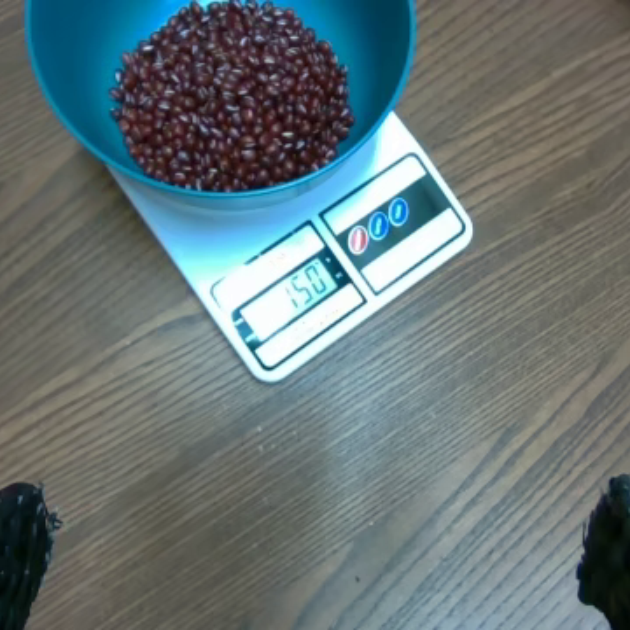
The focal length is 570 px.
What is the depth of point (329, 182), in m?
0.32
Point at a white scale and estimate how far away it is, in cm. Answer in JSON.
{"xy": [296, 265], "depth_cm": 31.2}
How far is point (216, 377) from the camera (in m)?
0.32
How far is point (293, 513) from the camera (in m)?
0.31
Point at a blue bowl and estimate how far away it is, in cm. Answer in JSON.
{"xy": [83, 32], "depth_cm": 27.0}
